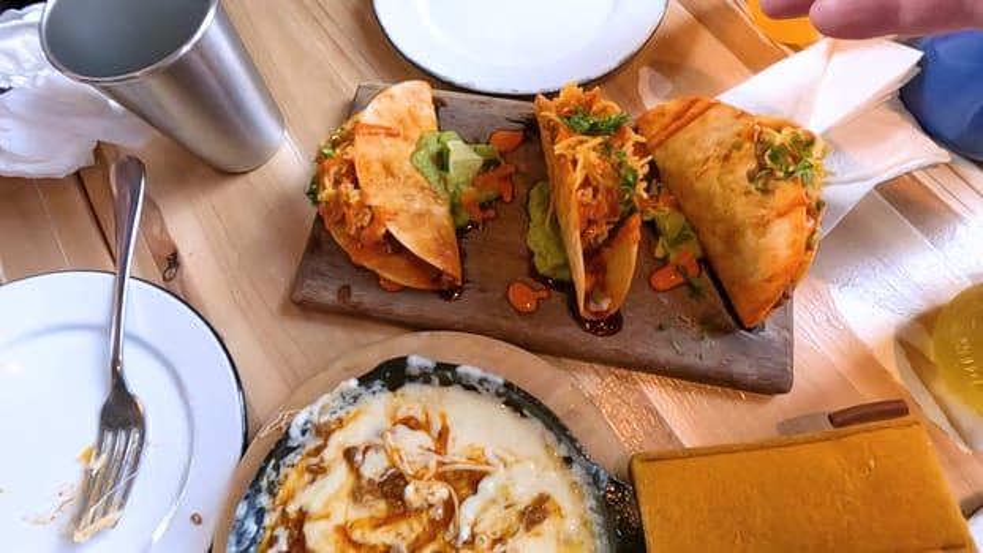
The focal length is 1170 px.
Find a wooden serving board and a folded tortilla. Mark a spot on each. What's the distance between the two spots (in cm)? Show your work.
Wooden serving board: pixel (553, 326), depth ≈ 60.8 cm
Folded tortilla: pixel (595, 191), depth ≈ 60.5 cm
Difference across the image ≈ 7.3 cm
Depth difference = 60.8 - 60.5 = 0.3 cm
Total distance = sqrt(difference across the image^2 + depth difference^2) = sqrt(7.3^2 + 0.3^2) = 7.3 cm
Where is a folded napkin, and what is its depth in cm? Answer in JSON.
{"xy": [841, 111], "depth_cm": 64.0}
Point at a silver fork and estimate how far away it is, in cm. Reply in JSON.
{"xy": [117, 403], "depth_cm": 59.5}
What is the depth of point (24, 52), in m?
0.65
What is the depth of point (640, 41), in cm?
67.7
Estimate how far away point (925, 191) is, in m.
0.64
